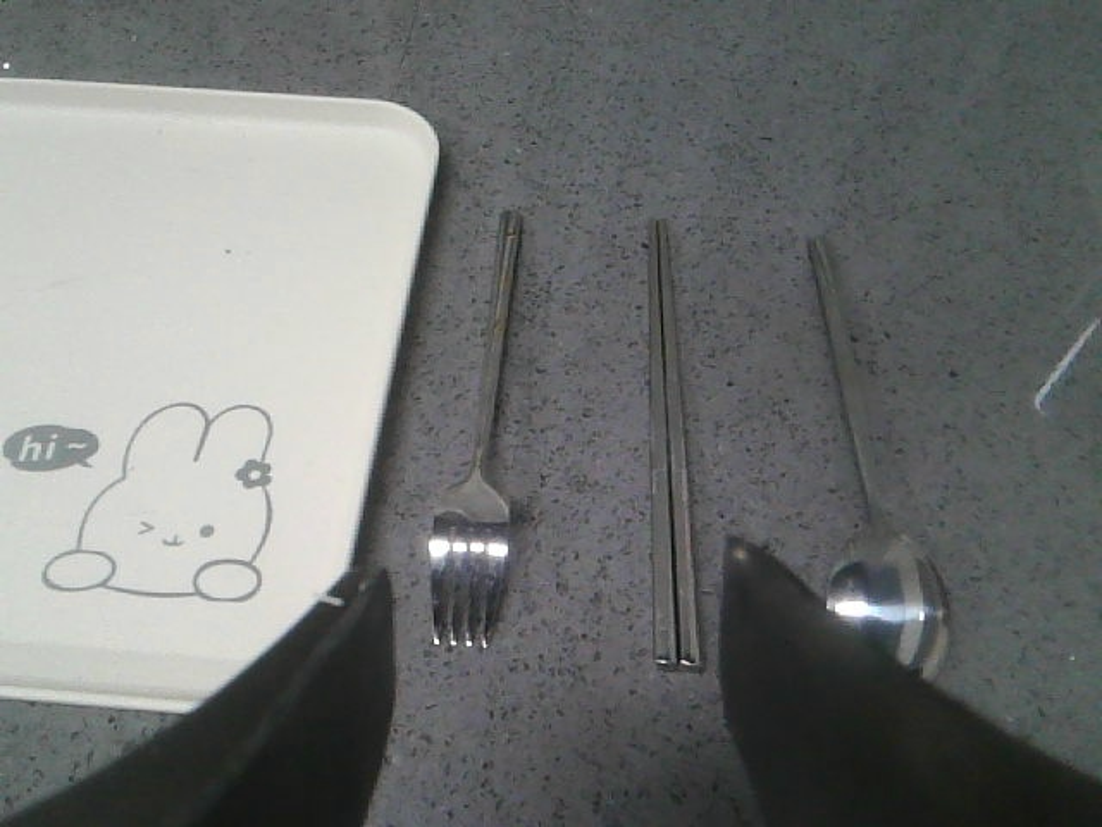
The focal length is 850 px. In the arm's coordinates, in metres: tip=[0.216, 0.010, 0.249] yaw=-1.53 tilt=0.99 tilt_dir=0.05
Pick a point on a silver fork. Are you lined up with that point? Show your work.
Silver fork: at (469, 543)
Going straight down, the gripper lands at: (584, 823)
Error right in the image ≈ -0.034 m
Error up in the image ≈ 0.079 m
Image right, in the arm's axes = (cos(yaw), sin(yaw)) = (cos(-1.53), sin(-1.53)) = (0.041, -0.999)
Image up, in the arm's axes = (-sin(yaw), cos(yaw)) = (0.999, 0.041)
Move = error right × image right + error up × image up = -0.034 × (0.041, -0.999) + 0.079 × (0.999, 0.041) = (0.078, 0.037) m
Target = tip + move = (0.216, 0.010) + (0.078, 0.037) = (0.294, 0.047) m
Length of the move = √(0.078² + 0.037²) = 0.086 m
Lined up (within 0.02 m)? 0.086 ≥ 0.02, so no
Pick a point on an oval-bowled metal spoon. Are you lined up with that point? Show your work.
Oval-bowled metal spoon: at (885, 590)
Going straight down, the gripper lands at: (584, 823)
Error right in the image ≈ 0.097 m
Error up in the image ≈ 0.064 m
Image right, in the arm's axes = (cos(yaw), sin(yaw)) = (cos(-1.53), sin(-1.53)) = (0.041, -0.999)
Image up, in the arm's axes = (-sin(yaw), cos(yaw)) = (0.999, 0.041)
Move = error right × image right + error up × image up = 0.097 × (0.041, -0.999) + 0.064 × (0.999, 0.041) = (0.068, -0.094) m
Target = tip + move = (0.216, 0.010) + (0.068, -0.094) = (0.284, -0.084) m
Length of the move = √(0.068² + (-0.094)²) = 0.116 m
Lined up (within 0.02 m)? 0.116 ≥ 0.02, so no
